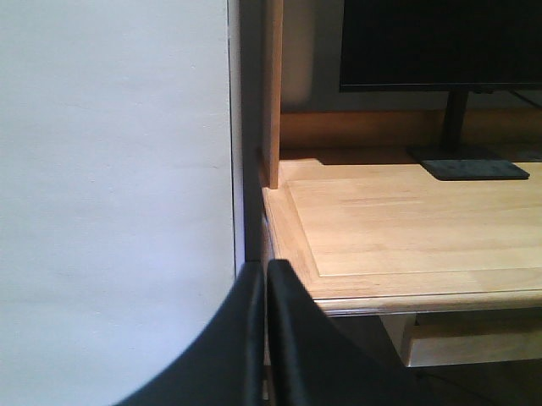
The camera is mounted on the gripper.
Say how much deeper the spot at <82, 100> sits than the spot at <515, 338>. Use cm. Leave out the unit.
13.5
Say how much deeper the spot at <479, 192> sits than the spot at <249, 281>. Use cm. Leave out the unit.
62.0
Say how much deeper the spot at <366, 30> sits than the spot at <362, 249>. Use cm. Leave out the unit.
15.0
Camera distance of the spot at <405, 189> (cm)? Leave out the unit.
73.4
